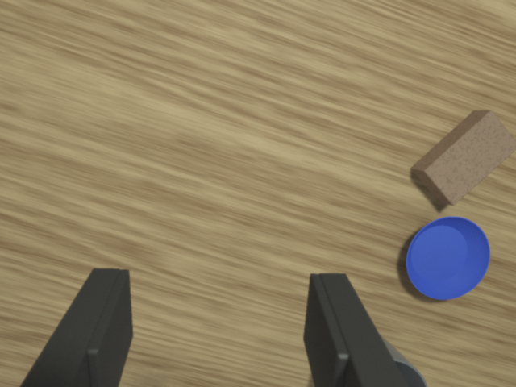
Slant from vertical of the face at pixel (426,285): 38 deg
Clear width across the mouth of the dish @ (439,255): 75mm
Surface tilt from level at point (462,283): 53 deg
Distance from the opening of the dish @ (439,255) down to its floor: 15mm
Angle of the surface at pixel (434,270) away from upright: 90 deg
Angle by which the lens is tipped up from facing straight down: 12 deg
